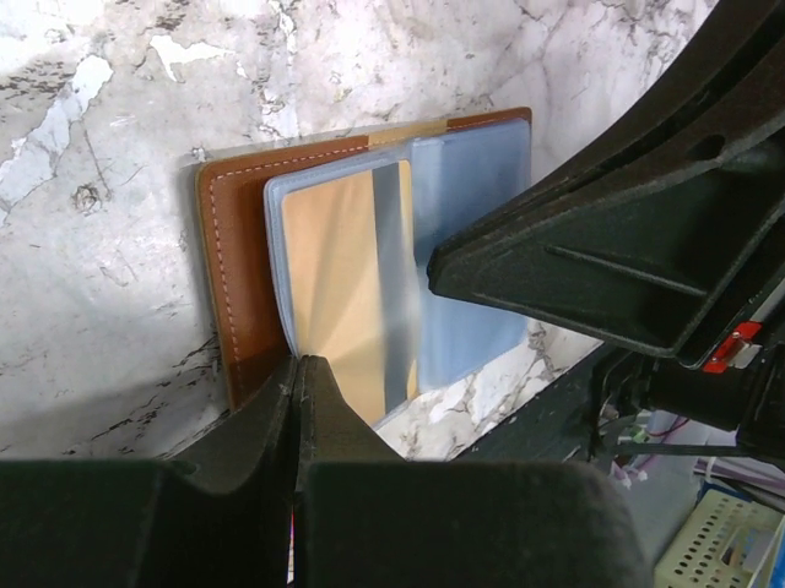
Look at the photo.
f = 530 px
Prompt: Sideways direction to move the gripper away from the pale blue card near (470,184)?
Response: Left

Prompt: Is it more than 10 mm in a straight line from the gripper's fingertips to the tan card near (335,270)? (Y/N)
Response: Y

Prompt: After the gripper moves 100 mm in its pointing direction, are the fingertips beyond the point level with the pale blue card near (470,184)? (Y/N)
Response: Y

